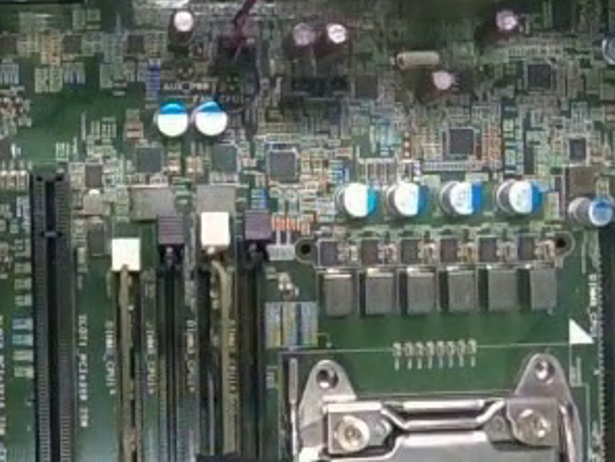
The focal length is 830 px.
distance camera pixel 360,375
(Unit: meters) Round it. About 0.21 m.
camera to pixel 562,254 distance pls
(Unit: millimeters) Pixel 562,254 sits about 223 mm away.
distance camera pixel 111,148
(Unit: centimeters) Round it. It's about 20 cm away.
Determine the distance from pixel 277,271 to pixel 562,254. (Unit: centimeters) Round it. Looks like 7 cm.
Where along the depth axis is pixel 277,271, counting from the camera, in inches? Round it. Somewhere near 8 in.
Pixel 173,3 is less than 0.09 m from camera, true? no
